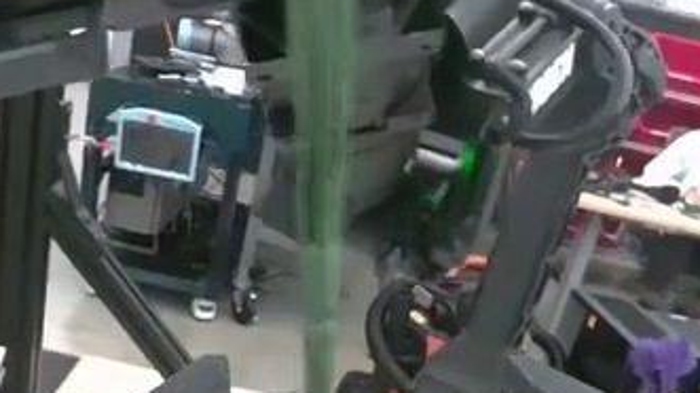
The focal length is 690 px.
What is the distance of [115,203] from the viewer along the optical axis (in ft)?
8.546

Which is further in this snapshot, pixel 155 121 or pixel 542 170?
pixel 155 121

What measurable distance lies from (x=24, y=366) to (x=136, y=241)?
2326 millimetres

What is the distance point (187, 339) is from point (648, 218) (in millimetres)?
1900

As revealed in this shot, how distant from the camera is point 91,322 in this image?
2.438 meters

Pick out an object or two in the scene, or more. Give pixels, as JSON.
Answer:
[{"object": "green stem", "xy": [320, 197]}]

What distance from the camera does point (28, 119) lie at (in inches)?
17.30

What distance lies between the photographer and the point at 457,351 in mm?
489

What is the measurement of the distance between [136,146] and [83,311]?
66.7cm

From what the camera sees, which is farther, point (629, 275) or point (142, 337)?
point (629, 275)

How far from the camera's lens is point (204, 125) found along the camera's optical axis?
2.488 metres

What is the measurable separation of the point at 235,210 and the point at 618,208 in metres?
1.559

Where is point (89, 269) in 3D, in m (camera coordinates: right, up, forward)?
(-0.185, -0.052, 0.469)

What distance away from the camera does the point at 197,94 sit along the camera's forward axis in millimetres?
2449

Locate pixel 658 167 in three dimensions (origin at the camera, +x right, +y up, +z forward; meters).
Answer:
(1.448, 0.125, 3.357)

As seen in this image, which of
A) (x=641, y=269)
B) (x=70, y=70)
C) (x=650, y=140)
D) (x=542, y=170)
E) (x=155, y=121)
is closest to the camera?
(x=70, y=70)

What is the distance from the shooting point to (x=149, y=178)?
2.570 metres

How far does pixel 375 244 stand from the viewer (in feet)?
0.915
